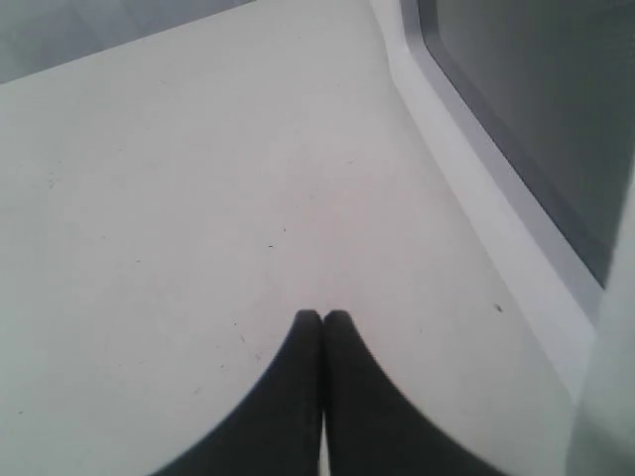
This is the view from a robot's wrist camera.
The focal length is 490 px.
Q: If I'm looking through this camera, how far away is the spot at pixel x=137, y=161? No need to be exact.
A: 47 centimeters
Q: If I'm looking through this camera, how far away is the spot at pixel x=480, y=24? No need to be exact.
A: 26 centimeters
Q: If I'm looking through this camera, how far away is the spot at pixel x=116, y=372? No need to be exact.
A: 30 centimeters
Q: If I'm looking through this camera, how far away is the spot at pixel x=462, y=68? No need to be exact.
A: 30 centimeters
